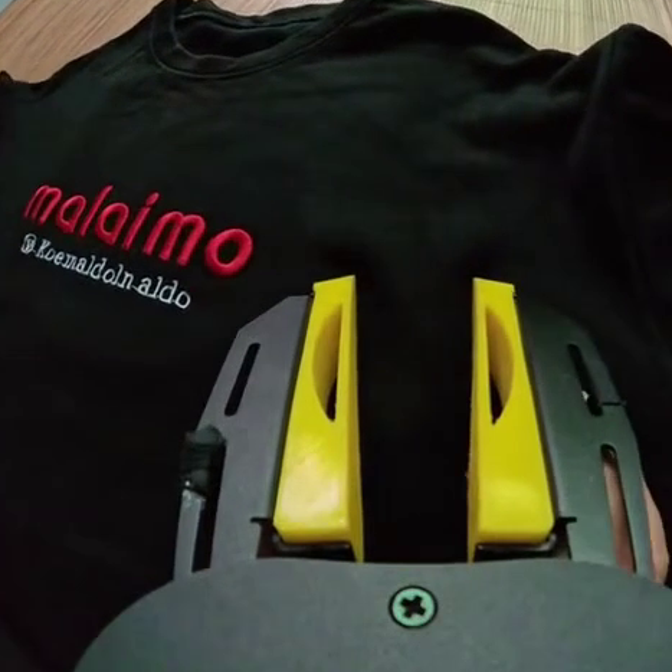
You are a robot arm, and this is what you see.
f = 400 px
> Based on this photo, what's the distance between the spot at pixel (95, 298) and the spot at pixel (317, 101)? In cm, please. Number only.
19.7
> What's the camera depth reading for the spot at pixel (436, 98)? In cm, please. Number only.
22.6
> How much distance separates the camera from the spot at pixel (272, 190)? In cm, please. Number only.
23.6
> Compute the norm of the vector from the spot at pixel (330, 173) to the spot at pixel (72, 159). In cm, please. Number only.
24.9
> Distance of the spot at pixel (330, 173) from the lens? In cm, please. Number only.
22.8
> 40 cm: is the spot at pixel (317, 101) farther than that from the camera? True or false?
false
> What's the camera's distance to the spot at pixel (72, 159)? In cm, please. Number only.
30.1
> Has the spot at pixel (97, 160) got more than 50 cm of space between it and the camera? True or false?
false
